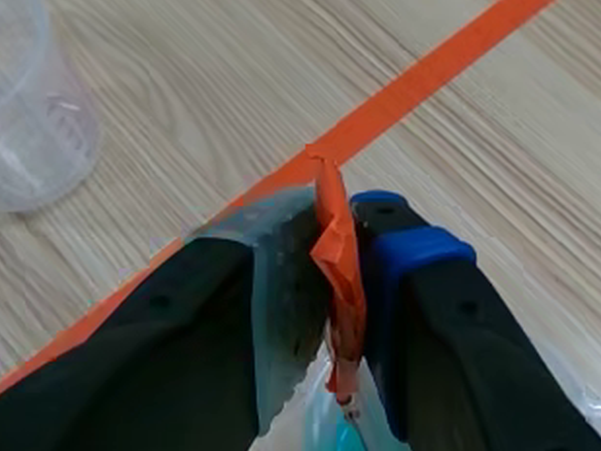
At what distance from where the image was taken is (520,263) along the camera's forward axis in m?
0.34

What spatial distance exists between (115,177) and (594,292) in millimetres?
238

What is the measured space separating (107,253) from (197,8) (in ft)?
0.49

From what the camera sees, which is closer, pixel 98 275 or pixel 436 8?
pixel 98 275

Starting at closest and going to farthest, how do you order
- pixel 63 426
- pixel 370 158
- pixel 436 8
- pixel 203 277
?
pixel 63 426
pixel 203 277
pixel 370 158
pixel 436 8

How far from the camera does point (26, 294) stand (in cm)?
37.7

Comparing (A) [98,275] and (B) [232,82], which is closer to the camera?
(A) [98,275]

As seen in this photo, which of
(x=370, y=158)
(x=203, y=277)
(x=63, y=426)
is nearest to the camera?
(x=63, y=426)

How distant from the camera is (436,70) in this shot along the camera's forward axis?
0.39 m

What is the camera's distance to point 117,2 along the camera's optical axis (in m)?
0.44

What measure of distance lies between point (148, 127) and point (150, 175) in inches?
1.13

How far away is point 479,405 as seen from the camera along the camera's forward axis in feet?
0.24

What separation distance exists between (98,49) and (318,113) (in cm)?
13.1

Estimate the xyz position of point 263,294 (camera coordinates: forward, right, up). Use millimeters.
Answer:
(109, -5, -10)

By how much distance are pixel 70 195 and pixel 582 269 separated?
25.0 cm

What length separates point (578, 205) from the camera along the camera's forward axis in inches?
13.61

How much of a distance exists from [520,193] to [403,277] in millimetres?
270

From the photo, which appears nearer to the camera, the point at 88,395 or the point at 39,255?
the point at 88,395

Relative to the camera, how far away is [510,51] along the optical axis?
38.6cm

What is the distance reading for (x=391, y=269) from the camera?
10.2 cm

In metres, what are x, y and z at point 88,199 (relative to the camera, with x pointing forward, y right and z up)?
(0.393, -0.103, 0.013)

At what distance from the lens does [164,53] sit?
0.42 metres

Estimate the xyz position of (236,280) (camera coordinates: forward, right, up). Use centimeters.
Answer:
(10.0, -0.8, -0.7)
